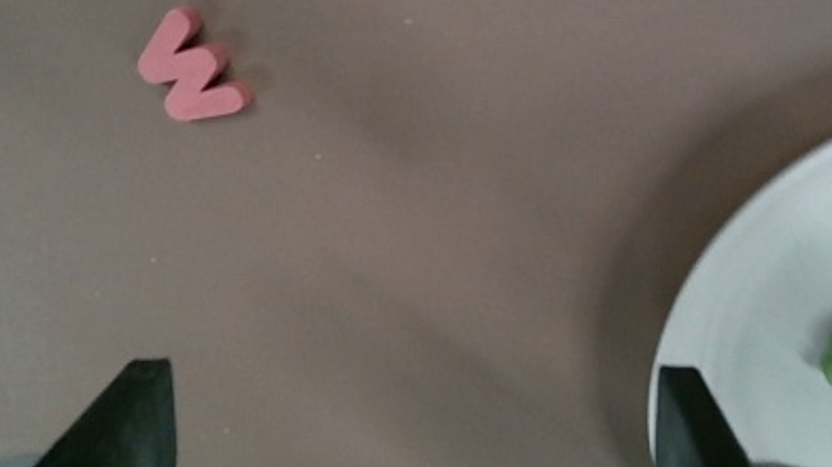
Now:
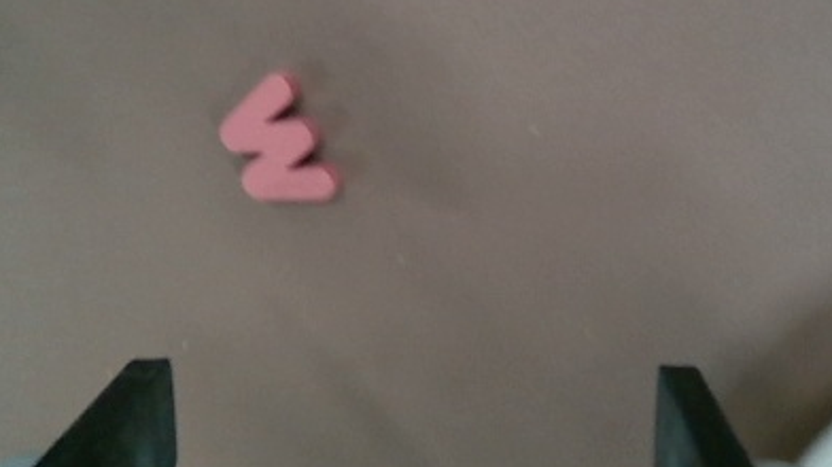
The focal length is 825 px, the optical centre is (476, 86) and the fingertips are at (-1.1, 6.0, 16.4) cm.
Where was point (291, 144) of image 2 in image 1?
[204, 69]
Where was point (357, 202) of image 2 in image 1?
[269, 111]
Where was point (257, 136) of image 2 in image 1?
[174, 66]
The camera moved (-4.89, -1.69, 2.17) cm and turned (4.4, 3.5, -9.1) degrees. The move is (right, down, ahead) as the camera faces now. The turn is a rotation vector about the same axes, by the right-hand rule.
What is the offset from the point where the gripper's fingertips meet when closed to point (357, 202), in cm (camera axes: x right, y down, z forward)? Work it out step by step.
In image 1: (269, 111)
Lens distortion: small
Without the rotation = (269, 111) rotated by (-4.4, -3.5, 9.1) degrees = (207, 138)
Disparity in x = 207 - 357 = -150 px
Pixels from centre = 207 - 476 = -269 px
Depth = (focal length * move right - pixels from centre * move ahead) / disparity = (825 * (-4.89) - (-269) * 2.17) / (-150) = (-4034.25 - (-583.73)) / (-150) = -3450.52 / (-150) = 23.0 cm
Right of the camera = (x - centre x) * depth / focal length = (357 - 476) * 23.0 / 825 = -3.3 cm
Down from the camera = (y - centre y) * depth / focal length = (202 - 86) * 23.0 / 825 = 3.2 cm
From the fingertips = (right, down, depth) - fingertips = (-3.3, 3.2, 23.0) - (-1.1, 6.0, 16.4) = (-2.2, -2.8, 6.6) cm
Would closing now pinch that exact spot? no
